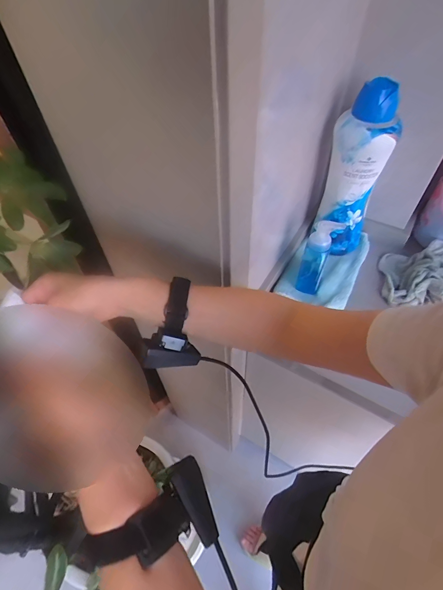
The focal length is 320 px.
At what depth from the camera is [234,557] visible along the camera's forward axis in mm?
1064

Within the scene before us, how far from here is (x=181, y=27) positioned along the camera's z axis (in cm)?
26.8

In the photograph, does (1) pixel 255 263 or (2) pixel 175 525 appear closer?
(2) pixel 175 525

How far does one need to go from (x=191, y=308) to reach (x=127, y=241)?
0.685ft

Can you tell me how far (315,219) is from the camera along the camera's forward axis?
73.4 centimetres

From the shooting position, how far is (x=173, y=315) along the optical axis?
15.09 inches

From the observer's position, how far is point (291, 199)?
0.748 metres

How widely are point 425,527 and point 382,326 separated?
0.149m

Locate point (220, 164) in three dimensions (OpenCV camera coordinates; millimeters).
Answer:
(-1, -132, 330)

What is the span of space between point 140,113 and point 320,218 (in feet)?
1.566

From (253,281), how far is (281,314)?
0.368 meters

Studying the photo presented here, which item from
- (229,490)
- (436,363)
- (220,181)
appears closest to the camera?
(436,363)

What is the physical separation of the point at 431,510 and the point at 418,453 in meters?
0.036

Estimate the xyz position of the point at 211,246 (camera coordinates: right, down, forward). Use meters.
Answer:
(-0.014, -0.064, 0.433)

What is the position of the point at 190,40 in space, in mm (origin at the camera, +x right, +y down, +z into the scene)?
(-25, -209, 266)

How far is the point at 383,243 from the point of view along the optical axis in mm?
768

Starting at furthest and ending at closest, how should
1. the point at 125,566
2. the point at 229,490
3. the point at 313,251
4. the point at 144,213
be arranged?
the point at 229,490
the point at 313,251
the point at 144,213
the point at 125,566

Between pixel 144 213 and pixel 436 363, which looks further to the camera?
pixel 144 213

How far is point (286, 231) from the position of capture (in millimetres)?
780

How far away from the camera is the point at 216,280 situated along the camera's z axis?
47.9 cm

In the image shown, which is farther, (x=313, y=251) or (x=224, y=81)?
(x=313, y=251)

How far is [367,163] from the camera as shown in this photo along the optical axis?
56.8 cm

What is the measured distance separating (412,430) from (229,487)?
3.832ft
